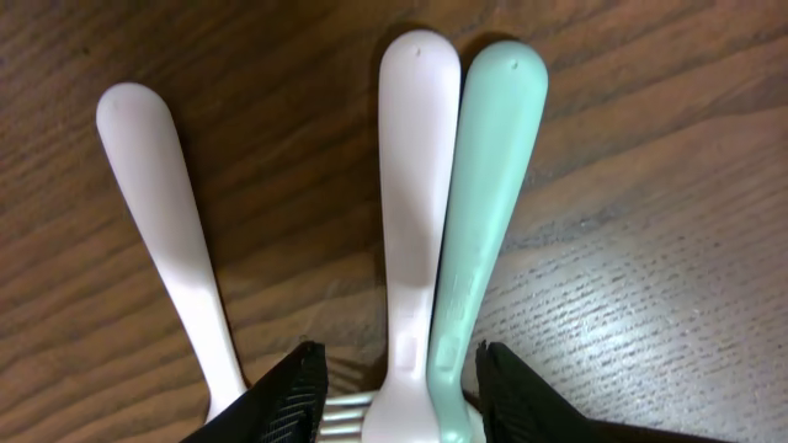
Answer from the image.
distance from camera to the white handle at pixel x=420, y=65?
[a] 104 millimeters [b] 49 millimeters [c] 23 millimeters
a
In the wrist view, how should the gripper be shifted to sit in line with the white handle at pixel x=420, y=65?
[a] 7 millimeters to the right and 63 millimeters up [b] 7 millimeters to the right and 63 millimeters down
a
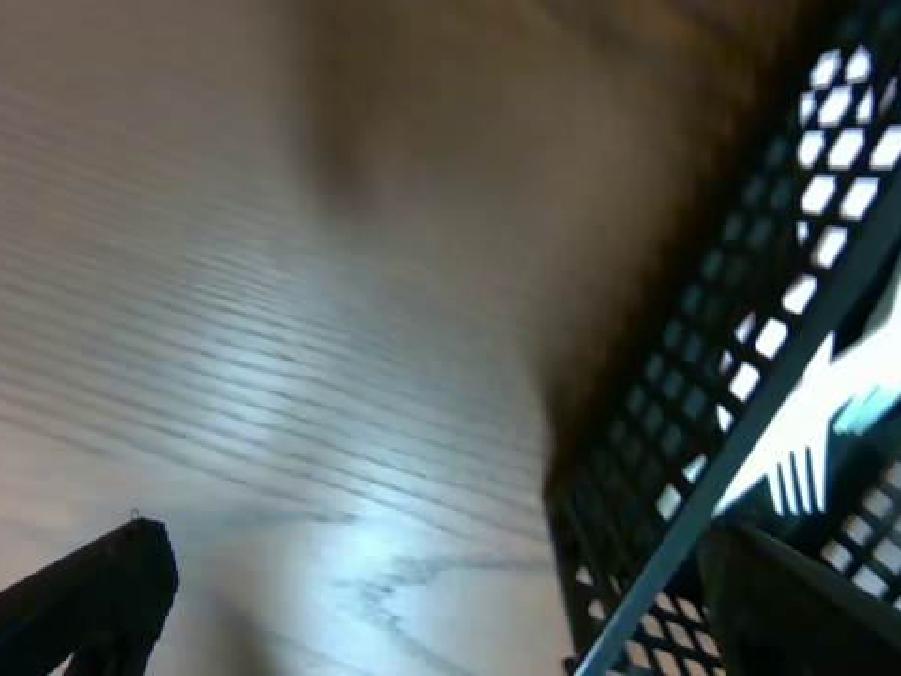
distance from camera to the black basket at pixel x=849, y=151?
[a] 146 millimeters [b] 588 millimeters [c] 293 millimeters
a
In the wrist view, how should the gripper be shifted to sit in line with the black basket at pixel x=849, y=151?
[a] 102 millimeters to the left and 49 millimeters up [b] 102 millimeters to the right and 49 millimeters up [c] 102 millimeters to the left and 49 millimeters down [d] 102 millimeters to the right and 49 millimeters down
b
